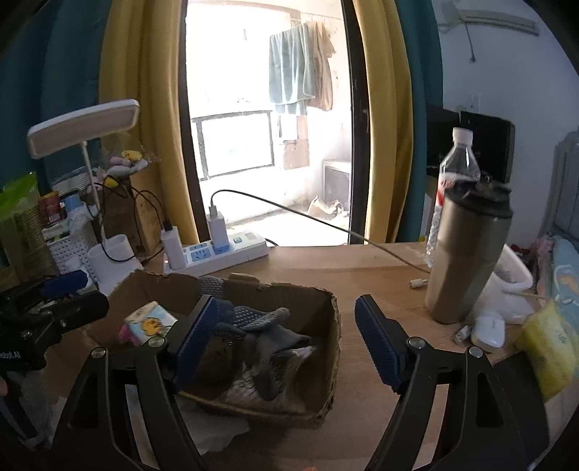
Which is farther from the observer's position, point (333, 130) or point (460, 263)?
point (333, 130)

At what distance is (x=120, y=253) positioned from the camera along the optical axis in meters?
0.328

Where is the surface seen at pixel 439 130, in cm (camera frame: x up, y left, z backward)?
(67.8, -97.9, -105.0)

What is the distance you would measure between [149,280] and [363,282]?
30.3 cm

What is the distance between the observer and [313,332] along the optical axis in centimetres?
23.1

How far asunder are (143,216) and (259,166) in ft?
5.329

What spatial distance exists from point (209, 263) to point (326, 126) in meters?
1.537

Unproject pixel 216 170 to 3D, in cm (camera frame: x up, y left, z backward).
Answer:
(59.9, 62.6, -187.9)

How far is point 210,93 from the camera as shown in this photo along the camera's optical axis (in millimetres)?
1469

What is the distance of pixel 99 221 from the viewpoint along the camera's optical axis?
0.300m

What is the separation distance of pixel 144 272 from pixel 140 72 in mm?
499

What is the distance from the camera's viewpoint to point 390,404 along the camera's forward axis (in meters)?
0.148

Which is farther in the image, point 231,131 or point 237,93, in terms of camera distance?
point 231,131

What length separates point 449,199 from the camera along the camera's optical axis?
178 mm

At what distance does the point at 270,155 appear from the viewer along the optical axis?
73.49 inches

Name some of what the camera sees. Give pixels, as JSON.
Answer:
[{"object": "shallow brown cardboard box", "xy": [325, 326]}]

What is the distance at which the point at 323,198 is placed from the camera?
79.32 inches

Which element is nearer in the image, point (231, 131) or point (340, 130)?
point (340, 130)
